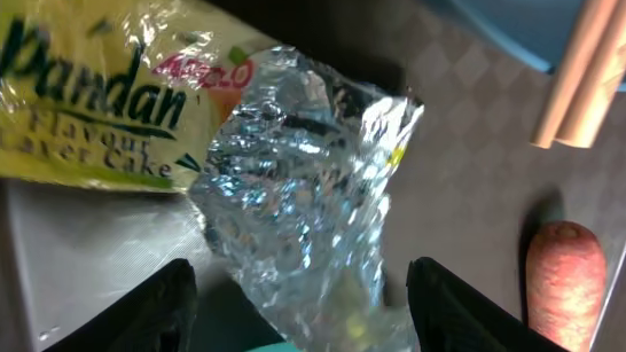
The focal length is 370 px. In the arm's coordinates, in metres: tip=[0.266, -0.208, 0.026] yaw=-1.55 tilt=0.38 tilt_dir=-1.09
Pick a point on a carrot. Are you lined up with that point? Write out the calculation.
Carrot: at (566, 261)
Where the gripper would land: (263, 221)
Error right in the picture ≈ 0.118 m
Error up in the picture ≈ -0.026 m
Picture right, in the arm's axes = (cos(yaw), sin(yaw)) = (cos(-1.55), sin(-1.55)) = (0.021, -1.000)
Picture up, in the arm's axes = (-sin(yaw), cos(yaw)) = (1.000, 0.021)
Move = error right × picture right + error up × picture up = 0.118 × (0.021, -1.000) + (-0.026) × (1.000, 0.021) = (-0.024, -0.119) m
Goal = tip + move = (0.266, -0.208) + (-0.024, -0.119) = (0.242, -0.327) m
Distance to move = √((-0.024)² + (-0.119)²) = 0.121 m
Lined up (within 0.02 m)? 0.121 ≥ 0.02, so no
